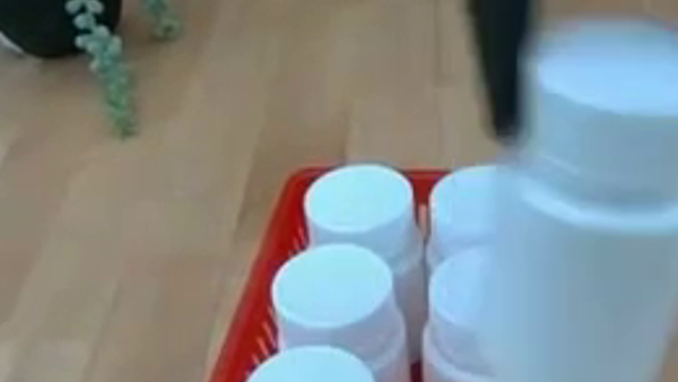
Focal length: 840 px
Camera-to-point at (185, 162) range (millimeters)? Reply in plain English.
Relative to the camera, the point at (185, 162) sits at a depth of 437 millimeters.

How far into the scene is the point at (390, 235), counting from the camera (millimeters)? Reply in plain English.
The point at (390, 235) lies at roughly 259 millimeters from the camera.

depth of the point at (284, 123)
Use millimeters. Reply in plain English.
Seen from the camera, the point at (284, 123) lies at a depth of 455 millimeters.

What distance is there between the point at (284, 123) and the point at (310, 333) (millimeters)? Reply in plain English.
The 3D distance between the point at (284, 123) and the point at (310, 333) comes to 239 millimeters.

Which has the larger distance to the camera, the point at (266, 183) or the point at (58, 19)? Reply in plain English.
Measured from the camera, the farther of the point at (266, 183) and the point at (58, 19) is the point at (58, 19).

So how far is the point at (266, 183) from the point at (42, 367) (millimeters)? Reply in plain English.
The vector from the point at (266, 183) to the point at (42, 367) has a length of 139 millimeters.

